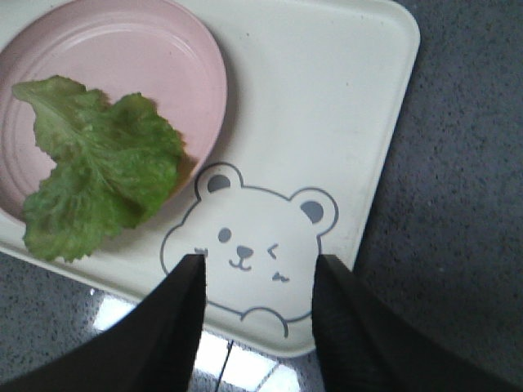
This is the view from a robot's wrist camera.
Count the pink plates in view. There is one pink plate.
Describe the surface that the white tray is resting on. The tray is on a dark grey, speckled surface.
Which way should the end effector shift to line up with the leaf at column 99, row 172, left or right? Left
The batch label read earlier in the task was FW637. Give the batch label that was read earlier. FW637
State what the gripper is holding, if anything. Nothing; its fingers are open.
